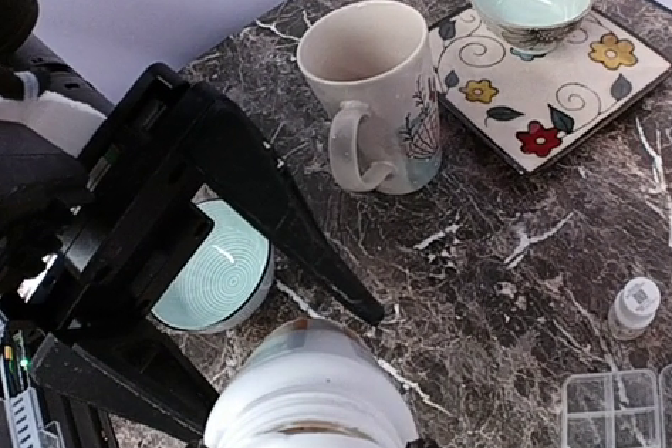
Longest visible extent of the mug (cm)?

15.4 centimetres

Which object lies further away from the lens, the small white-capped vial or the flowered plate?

The flowered plate

